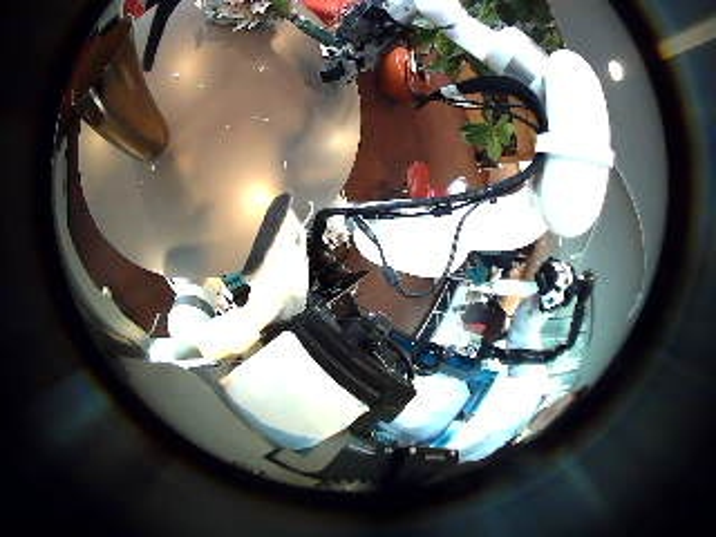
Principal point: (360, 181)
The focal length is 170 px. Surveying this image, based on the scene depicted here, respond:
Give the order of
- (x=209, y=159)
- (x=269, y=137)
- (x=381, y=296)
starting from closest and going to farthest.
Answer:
(x=209, y=159) → (x=269, y=137) → (x=381, y=296)

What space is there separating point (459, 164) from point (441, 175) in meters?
1.306

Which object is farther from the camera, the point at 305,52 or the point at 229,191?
the point at 305,52

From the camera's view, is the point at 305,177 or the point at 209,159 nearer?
the point at 209,159

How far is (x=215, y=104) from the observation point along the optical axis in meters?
0.282

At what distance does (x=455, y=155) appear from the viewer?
141.88 inches

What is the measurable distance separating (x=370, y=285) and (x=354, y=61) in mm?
1839

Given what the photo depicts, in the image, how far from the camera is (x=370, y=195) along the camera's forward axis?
5.463ft

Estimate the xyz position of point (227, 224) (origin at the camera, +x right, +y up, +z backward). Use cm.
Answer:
(-28.5, -9.2, -29.5)

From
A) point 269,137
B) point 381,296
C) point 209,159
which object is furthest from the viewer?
point 381,296

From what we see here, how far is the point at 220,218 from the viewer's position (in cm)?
28.6

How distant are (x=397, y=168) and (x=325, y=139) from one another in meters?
1.614

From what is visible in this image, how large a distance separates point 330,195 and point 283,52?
1.474 ft

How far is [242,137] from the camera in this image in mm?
328

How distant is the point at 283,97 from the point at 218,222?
342 mm

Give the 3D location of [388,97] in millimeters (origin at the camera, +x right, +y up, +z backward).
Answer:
(348, 1068, -2000)

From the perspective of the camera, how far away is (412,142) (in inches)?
90.31

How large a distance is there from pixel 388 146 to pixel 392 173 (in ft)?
1.027

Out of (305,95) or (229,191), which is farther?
(305,95)

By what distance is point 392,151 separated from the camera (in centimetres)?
196.8

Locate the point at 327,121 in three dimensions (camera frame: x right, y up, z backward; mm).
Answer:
(-99, 179, -487)

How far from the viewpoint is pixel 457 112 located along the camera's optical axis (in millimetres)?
4216

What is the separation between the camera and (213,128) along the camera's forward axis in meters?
0.282
